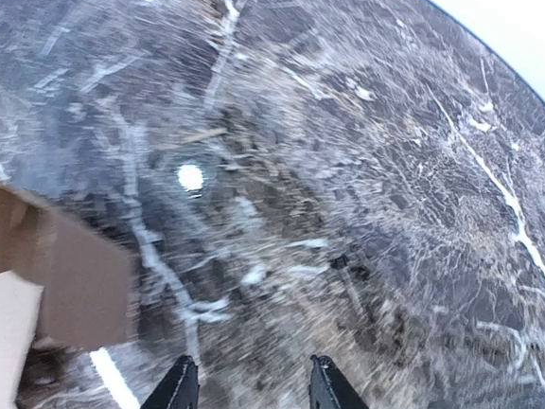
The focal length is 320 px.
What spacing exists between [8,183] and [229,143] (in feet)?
0.707

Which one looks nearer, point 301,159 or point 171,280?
point 171,280

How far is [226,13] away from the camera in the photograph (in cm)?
28.4

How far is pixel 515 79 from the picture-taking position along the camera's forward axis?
25.3cm

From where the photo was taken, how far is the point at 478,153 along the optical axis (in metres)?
0.226

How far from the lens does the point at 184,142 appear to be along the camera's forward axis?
0.772ft

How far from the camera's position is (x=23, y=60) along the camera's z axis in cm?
29.0

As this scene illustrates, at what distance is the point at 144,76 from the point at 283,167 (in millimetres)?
155

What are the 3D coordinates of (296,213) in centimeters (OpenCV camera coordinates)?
(1.6, 0.6, 21.5)

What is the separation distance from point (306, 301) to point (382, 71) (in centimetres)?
19.8

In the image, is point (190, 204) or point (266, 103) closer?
point (190, 204)

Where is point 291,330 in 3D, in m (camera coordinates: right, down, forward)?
(0.013, 0.078, 0.190)

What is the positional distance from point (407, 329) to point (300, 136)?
153 millimetres

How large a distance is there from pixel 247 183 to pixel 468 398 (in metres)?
0.220

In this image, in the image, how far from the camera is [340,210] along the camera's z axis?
0.214 m

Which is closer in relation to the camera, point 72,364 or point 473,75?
point 72,364

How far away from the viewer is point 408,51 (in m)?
0.261

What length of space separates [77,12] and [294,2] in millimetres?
273

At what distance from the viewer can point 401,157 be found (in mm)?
226

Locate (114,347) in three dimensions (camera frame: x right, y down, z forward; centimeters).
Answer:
(-10.6, 9.8, 18.7)

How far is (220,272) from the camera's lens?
0.204 meters
